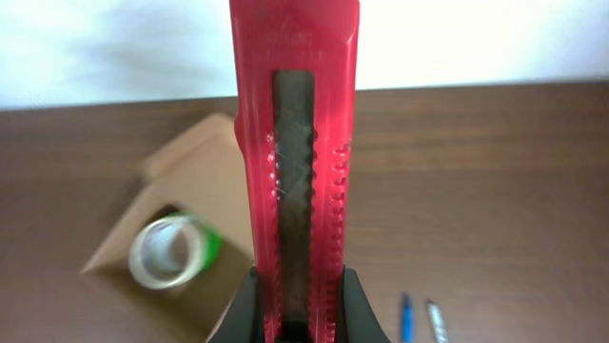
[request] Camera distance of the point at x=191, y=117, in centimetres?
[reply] 56.2
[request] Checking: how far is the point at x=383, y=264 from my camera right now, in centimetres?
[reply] 44.5
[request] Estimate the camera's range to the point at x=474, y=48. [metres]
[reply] 0.430
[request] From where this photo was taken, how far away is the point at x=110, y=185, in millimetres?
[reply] 537
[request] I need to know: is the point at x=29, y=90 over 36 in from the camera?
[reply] no
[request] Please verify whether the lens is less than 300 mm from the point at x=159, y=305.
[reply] no
